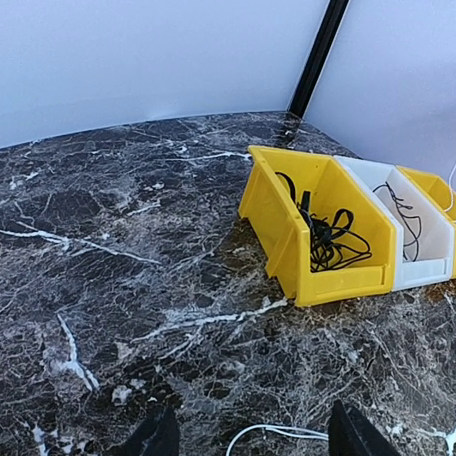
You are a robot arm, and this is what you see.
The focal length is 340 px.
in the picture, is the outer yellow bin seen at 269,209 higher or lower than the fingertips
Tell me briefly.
In the picture, the outer yellow bin seen at 269,209 appears higher than the fingertips.
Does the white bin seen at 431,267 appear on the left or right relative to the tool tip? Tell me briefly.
Pretty sure it's right.
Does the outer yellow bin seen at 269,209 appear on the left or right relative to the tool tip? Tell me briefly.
Pretty sure it's right.
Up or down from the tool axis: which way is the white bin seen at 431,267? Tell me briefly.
It's down.
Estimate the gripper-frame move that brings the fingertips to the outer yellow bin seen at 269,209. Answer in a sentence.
You'd move 19 millimeters to the right, 24 millimeters down and 268 millimeters forward.
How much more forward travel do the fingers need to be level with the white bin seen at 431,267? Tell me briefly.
Approx. 260 millimeters.
